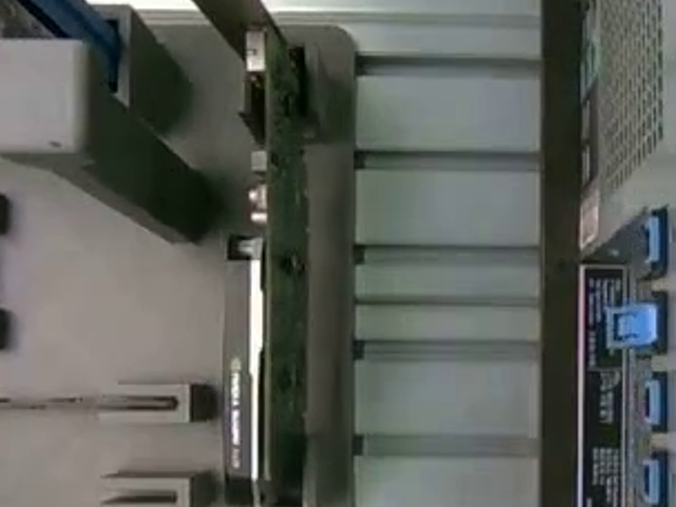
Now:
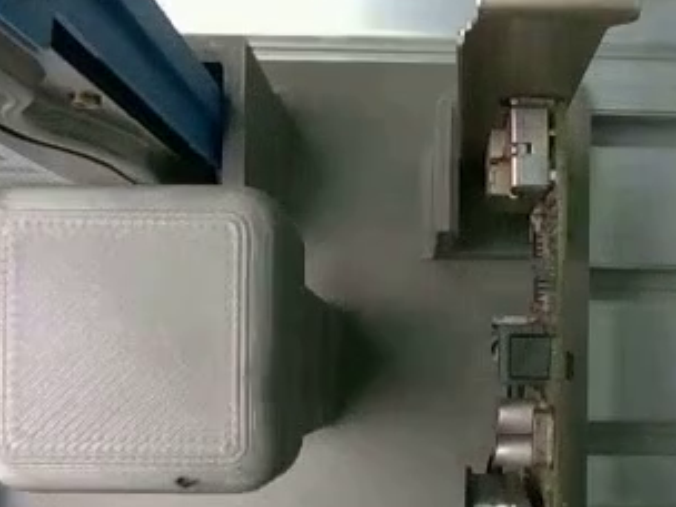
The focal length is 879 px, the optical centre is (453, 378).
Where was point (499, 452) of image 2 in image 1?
[253, 219]
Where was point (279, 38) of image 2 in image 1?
[165, 12]
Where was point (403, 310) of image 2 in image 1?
[239, 174]
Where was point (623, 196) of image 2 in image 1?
[378, 107]
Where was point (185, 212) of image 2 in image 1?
[54, 45]
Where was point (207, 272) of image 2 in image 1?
[61, 66]
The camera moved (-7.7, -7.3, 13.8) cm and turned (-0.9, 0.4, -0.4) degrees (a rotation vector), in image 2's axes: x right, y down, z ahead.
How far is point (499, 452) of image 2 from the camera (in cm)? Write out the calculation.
Same point in image 1: (253, 219)
Lens distortion: small
Without the rotation = (253, 219) rotated by (0.9, -0.4, 0.4) degrees = (247, 203)
Shift in x = 247 − 499 = -252 px
Pixels from centre = 247 − 453 = -206 px
Depth = (focal length × move right − pixels from centre × move ahead) / shift = (879 × (-7.7) − (-206) × 13.8) / (-252) = (-6768.3 − (-2842.8)) / (-252) = -3925.5 / (-252) = 15.6 cm
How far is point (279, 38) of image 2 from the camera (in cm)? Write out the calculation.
Same point in image 1: (165, 12)
Lens distortion: small
Without the rotation = (165, 12) rotated by (0.9, -0.4, 0.4) degrees = (159, -7)
Shift in x = 159 − 279 = -120 px
Pixels from centre = 159 − 453 = -294 px
Depth = (focal length × move right − pixels from centre × move ahead) / shift = (879 × (-7.7) − (-294) × 13.8) / (-120) = (-6768.3 − (-4057.2)) / (-120) = -2711.1 / (-120) = 22.6 cm
